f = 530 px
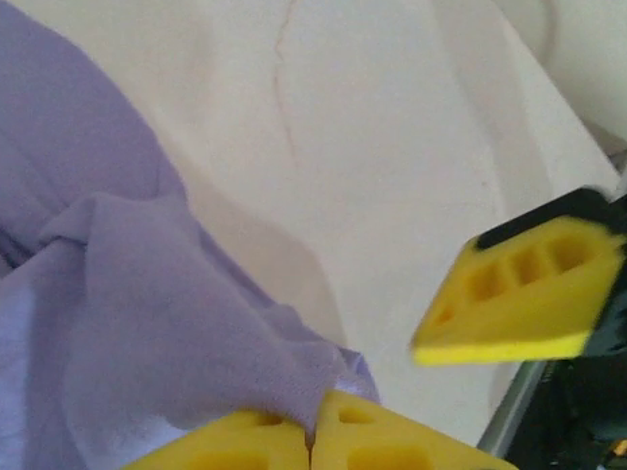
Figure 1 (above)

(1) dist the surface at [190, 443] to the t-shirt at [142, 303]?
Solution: 5.7cm
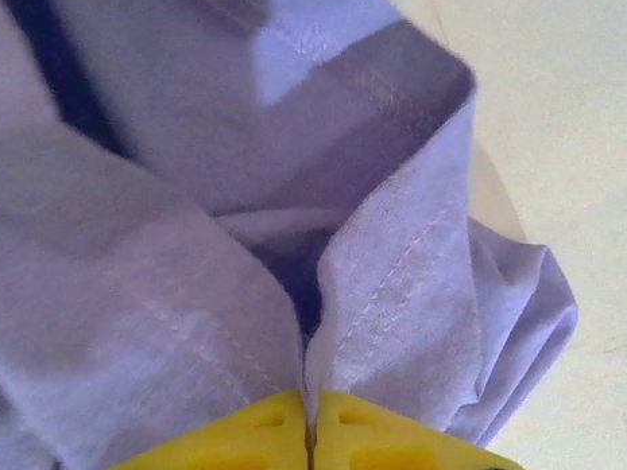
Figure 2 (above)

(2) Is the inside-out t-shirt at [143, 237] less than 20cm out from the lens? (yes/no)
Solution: yes
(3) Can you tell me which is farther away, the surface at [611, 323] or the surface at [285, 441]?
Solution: the surface at [611, 323]
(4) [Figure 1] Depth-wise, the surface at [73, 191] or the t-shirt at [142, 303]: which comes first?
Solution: the t-shirt at [142, 303]
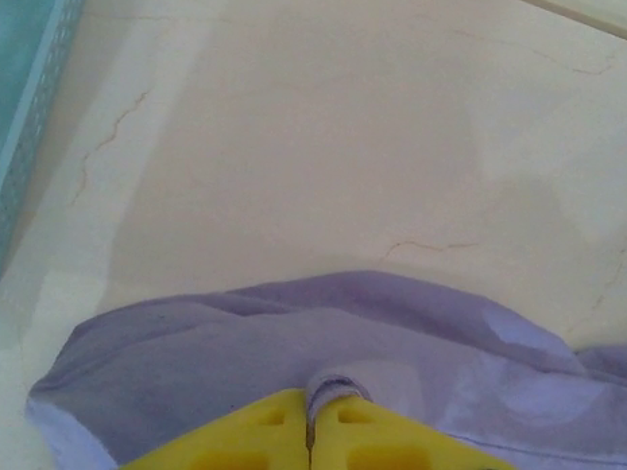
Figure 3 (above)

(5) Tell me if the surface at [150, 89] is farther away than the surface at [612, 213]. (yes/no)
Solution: no
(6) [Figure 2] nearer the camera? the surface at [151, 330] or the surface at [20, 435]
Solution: the surface at [151, 330]
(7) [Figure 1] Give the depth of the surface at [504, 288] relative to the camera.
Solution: 15.1cm
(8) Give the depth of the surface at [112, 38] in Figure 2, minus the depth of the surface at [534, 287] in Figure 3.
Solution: -23.8cm
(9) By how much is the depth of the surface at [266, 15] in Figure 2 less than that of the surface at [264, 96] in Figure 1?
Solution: 13.7cm
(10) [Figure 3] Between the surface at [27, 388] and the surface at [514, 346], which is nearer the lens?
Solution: the surface at [27, 388]
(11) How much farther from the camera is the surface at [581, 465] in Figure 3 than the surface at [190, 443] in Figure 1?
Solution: 26.7cm
